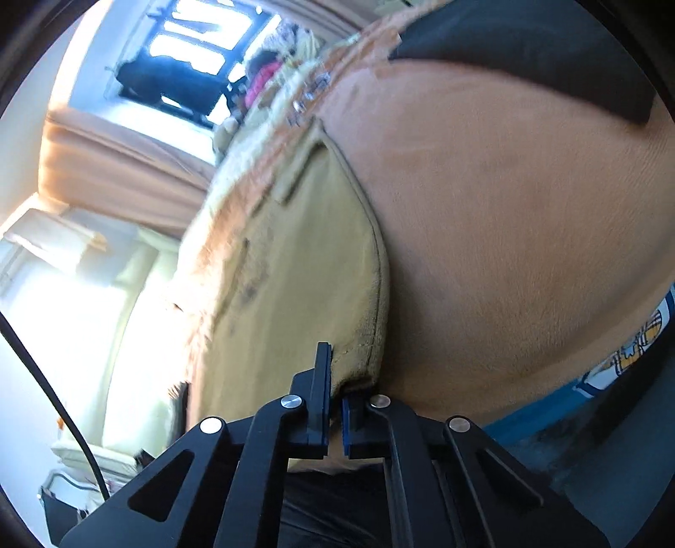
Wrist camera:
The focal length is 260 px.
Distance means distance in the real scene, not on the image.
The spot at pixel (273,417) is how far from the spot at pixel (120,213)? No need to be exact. approx. 7 ft
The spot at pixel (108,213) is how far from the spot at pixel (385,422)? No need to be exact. approx. 8 ft
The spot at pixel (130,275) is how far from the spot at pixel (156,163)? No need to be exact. approx. 3 ft
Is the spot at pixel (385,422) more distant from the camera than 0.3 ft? nope
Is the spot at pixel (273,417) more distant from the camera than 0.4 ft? nope
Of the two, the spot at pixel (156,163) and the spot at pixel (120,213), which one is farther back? the spot at pixel (120,213)
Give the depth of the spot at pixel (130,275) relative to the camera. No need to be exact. approx. 5 ft
